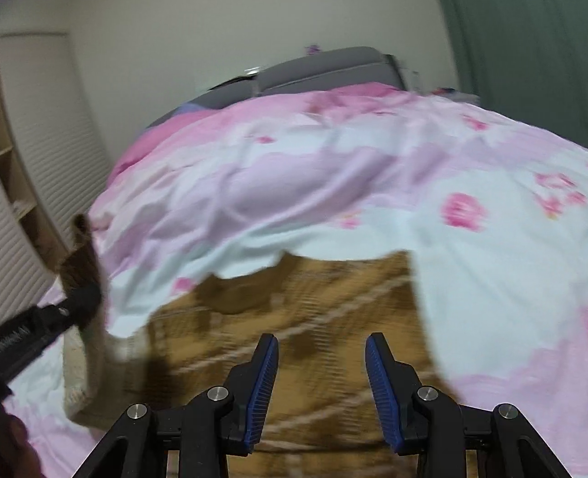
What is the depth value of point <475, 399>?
159 millimetres
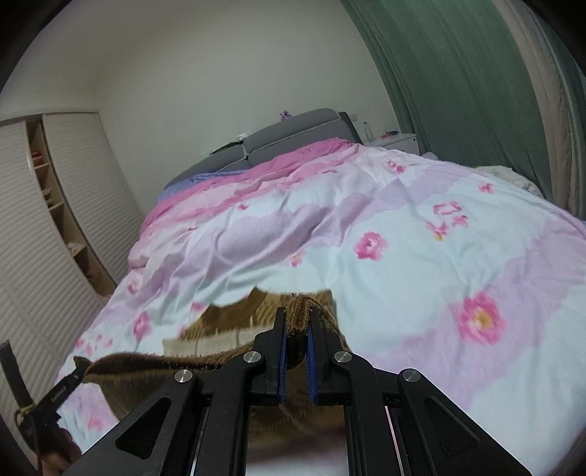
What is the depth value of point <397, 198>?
489 millimetres
